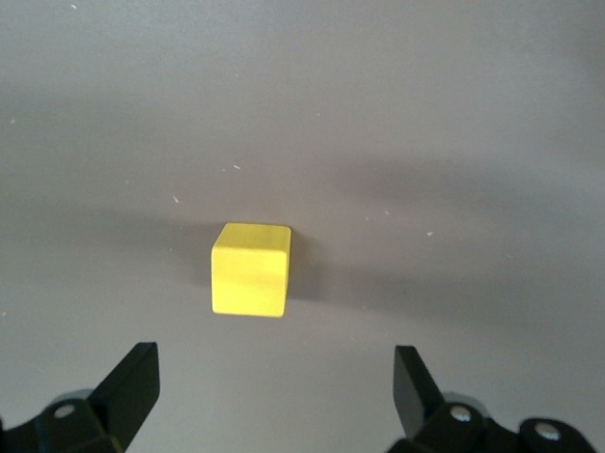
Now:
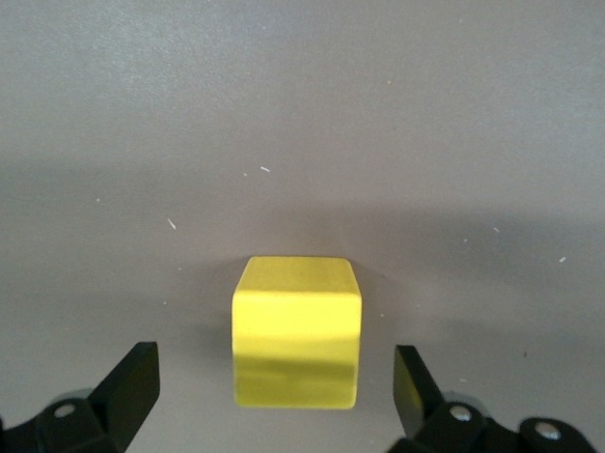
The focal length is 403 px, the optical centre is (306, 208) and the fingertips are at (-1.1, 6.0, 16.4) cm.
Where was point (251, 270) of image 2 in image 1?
[225, 232]
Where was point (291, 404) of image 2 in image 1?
[245, 312]
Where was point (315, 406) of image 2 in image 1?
[260, 314]
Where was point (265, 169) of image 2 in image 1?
[236, 167]
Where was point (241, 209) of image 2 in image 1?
[220, 192]
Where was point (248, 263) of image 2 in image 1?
[224, 228]
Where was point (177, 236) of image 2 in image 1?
[179, 207]
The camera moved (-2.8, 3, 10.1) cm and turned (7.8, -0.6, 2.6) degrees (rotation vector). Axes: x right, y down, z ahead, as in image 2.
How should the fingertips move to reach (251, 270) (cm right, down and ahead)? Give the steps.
Match in image 1: (225, 232)
Lens distortion: small
Corrected for the turn = (225, 232) rotated by (-7.8, 0.6, -2.6) degrees = (230, 291)
Shift in x = 230 − 251 = -21 px
Pixels from centre = 230 − 306 = -76 px
Depth = (focal length × move right − pixels from centre × move ahead) / shift = (403 × (-2.8) − (-76) × 10.1) / (-21) = (-1128.4 − (-767.6)) / (-21) = -360.8 / (-21) = 17.2 cm
Right of the camera = (x − centre x) × depth / focal length = (251 − 306) × 17.2 / 403 = -2.3 cm
Down from the camera = (y − centre y) × depth / focal length = (270 − 208) × 17.2 / 403 = 2.6 cm
From the fingertips = (right, down, depth) − fingertips = (-2.3, 2.6, 17.2) − (-1.1, 6.0, 16.4) = (-1.2, -3.4, 0.8) cm
Is that point where the fingertips would close? no
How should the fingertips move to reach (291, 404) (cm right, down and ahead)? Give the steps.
Match in image 1: (245, 312)
Lens distortion: small
Corrected for the turn = (245, 312) rotated by (-7.8, 0.6, -2.6) degrees = (253, 376)
Shift in x = 253 − 291 = -38 px
Pixels from centre = 253 − 306 = -53 px
Depth = (focal length × move right − pixels from centre × move ahead) / shift = (403 × (-2.8) − (-53) × 10.1) / (-38) = (-1128.4 − (-535.3)) / (-38) = -593.1 / (-38) = 15.6 cm
Right of the camera = (x − centre x) × depth / focal length = (291 − 306) × 15.6 / 403 = -0.6 cm
Down from the camera = (y − centre y) × depth / focal length = (404 − 208) × 15.6 / 403 = 7.6 cm
From the fingertips = (right, down, depth) − fingertips = (-0.6, 7.6, 15.6) − (-1.1, 6.0, 16.4) = (0.5, 1.6, -0.8) cm
Is that point where the fingertips would close? maybe
